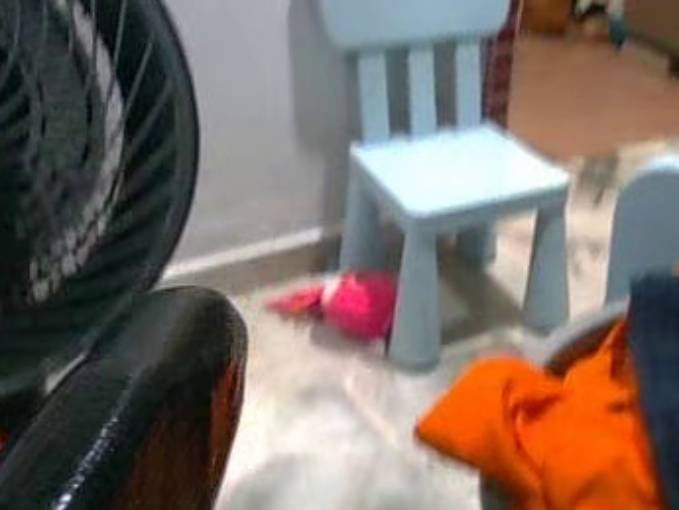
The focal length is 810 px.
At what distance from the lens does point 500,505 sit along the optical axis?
0.34 metres

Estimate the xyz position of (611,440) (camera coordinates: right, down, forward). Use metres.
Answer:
(0.125, 0.085, 0.348)

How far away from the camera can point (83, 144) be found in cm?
40.4

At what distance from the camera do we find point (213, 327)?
0.298ft

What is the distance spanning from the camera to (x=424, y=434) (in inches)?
14.16

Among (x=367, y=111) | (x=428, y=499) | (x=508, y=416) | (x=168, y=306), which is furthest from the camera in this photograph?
(x=367, y=111)

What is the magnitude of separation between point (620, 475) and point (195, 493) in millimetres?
286

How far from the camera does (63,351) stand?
16.57 inches

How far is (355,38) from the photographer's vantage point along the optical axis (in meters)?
1.33

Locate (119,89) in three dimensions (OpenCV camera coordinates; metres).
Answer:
(-0.104, -0.079, 0.401)

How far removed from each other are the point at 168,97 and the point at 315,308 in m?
1.04

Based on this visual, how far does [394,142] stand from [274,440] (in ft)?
1.82

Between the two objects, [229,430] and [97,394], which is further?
[229,430]

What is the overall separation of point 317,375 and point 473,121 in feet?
1.81

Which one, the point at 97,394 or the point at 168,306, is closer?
the point at 97,394

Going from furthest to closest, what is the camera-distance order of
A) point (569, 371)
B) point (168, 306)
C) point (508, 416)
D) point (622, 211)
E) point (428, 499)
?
point (428, 499), point (622, 211), point (569, 371), point (508, 416), point (168, 306)

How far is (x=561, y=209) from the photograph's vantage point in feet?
4.29

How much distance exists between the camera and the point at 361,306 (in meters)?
1.32

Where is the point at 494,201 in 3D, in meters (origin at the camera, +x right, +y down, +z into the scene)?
(0.246, -0.084, 1.237)

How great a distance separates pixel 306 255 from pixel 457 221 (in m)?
0.38

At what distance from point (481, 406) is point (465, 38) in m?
1.15

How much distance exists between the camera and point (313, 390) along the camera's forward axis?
1.29 meters

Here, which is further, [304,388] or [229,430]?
[304,388]
